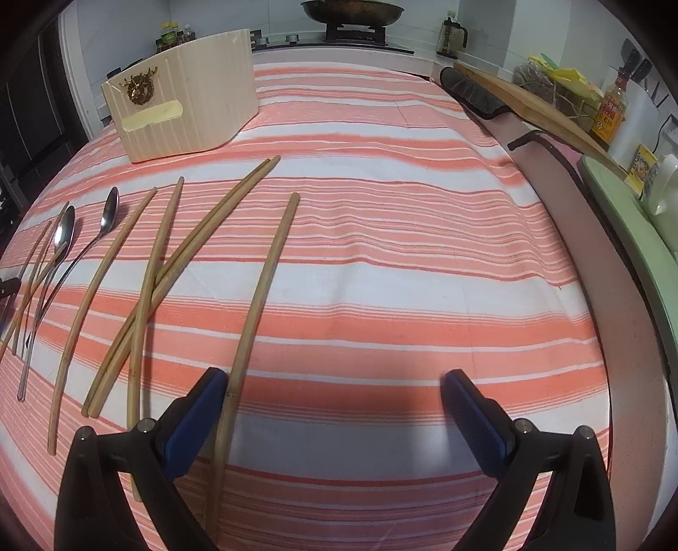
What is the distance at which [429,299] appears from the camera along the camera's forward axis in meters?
0.133

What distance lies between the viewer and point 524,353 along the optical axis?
0.113 m

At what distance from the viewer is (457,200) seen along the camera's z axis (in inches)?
6.86

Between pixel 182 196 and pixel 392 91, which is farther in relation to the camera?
pixel 392 91

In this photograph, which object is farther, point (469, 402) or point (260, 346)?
point (260, 346)

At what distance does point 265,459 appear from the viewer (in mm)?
92

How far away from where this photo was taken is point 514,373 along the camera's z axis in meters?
0.109

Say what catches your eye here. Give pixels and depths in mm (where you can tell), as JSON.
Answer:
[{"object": "holder", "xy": [186, 101], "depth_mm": 166}, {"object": "dark mat", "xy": [470, 96], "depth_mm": 261}, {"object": "wooden board", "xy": [534, 101]}, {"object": "pan", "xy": [351, 10]}]

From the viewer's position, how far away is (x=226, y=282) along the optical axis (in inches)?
5.41

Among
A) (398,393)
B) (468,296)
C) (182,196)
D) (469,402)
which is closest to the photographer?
(469,402)

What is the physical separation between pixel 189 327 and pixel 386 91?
0.432 meters

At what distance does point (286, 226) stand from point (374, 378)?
0.105 meters

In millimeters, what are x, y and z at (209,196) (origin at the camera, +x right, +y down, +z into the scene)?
(-97, -75, 177)

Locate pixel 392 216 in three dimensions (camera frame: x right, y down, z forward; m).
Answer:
(0.038, -0.051, 0.164)

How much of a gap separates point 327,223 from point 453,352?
10.6 cm

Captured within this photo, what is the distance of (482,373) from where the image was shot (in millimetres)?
111

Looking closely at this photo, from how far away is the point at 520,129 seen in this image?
0.180 metres

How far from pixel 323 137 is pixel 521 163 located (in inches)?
8.08
